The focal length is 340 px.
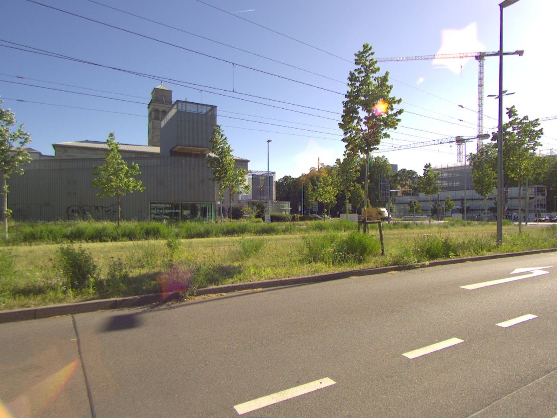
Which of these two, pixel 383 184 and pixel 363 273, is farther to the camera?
pixel 383 184

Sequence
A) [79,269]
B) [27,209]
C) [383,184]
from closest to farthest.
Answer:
[79,269]
[27,209]
[383,184]

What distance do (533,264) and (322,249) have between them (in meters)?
5.62

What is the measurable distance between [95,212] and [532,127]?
34411 millimetres

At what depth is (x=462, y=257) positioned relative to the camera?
10142mm

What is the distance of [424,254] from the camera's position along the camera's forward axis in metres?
9.68

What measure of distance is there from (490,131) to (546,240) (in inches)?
196

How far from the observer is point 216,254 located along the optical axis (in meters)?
9.31

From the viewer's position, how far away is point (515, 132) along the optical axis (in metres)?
16.6

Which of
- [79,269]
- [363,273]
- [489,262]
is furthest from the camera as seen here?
[489,262]

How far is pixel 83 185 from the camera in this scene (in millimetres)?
32651

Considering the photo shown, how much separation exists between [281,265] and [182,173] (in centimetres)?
3238

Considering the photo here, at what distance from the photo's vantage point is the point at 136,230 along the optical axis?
15108 millimetres

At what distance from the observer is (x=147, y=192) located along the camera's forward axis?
118 ft

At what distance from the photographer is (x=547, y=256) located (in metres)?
10.9

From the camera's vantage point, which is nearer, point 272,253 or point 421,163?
point 272,253

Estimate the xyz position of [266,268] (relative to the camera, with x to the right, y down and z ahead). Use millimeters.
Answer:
(-257, 1180, 7071)

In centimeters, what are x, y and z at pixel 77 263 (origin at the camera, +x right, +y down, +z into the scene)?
(-340, 88, 562)

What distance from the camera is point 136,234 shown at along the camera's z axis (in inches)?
583

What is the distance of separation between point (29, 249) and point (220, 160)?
10747 mm

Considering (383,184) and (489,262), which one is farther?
(383,184)

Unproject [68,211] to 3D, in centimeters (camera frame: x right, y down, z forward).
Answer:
(-2031, 23, 3214)

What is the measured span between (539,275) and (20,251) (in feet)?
44.4
